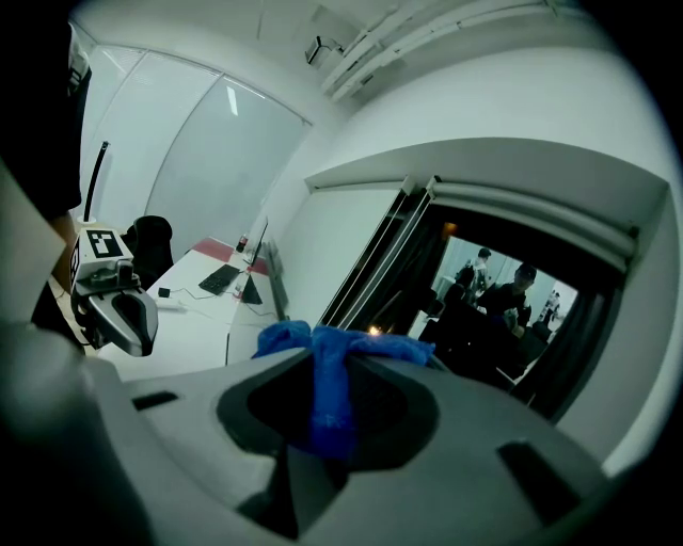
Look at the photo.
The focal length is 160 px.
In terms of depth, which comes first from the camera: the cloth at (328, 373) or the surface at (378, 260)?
cloth at (328, 373)
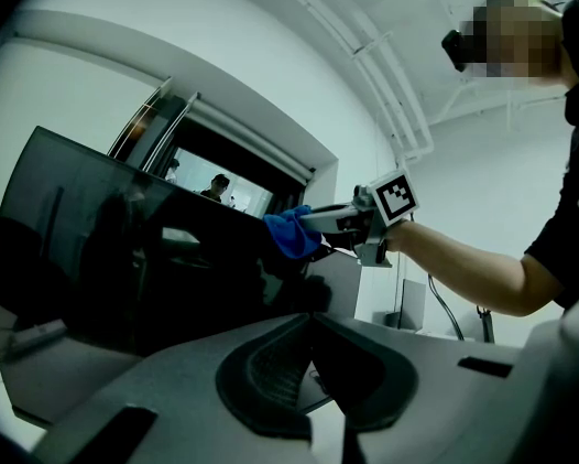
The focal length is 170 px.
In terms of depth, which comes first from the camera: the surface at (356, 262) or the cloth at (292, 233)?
cloth at (292, 233)
